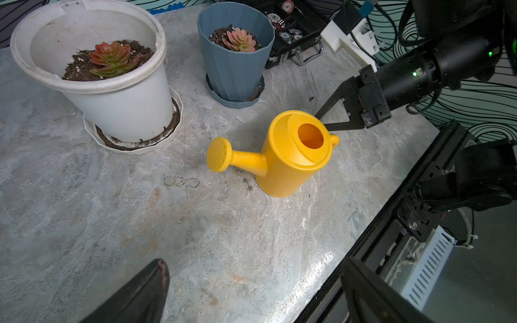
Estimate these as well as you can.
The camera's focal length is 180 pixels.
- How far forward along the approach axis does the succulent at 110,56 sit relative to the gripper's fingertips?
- Approximately 23.4 centimeters
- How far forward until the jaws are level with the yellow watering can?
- Approximately 16.4 centimeters
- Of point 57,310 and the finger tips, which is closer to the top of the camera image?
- The finger tips
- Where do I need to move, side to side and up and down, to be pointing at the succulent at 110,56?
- Left 20.7 centimeters, up 10.0 centimeters
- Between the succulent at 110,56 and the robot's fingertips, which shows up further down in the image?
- The robot's fingertips
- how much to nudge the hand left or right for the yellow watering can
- Right 5.9 centimeters
